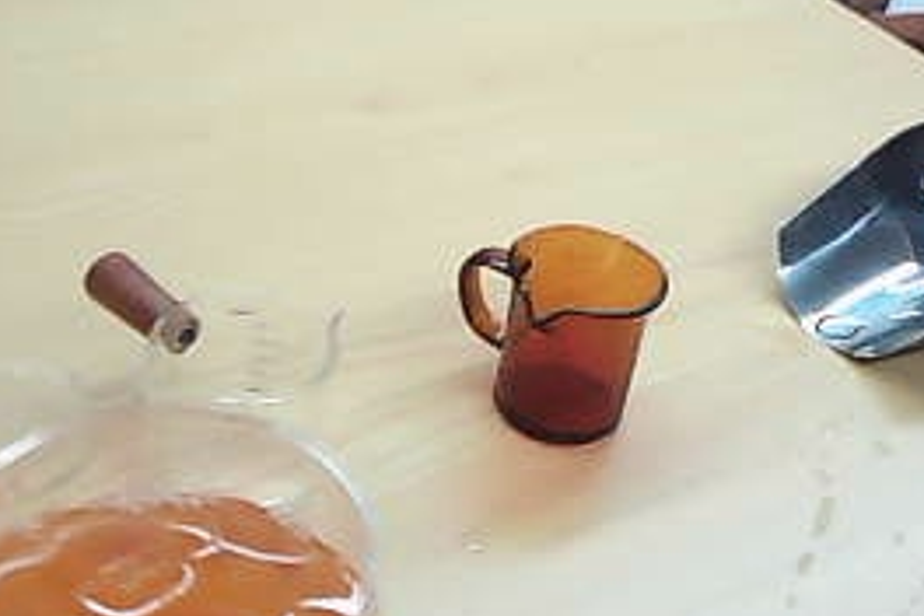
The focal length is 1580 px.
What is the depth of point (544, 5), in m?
0.909
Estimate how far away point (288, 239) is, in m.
0.662
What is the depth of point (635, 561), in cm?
53.2
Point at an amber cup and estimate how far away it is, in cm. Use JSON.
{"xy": [582, 285], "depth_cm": 57.9}
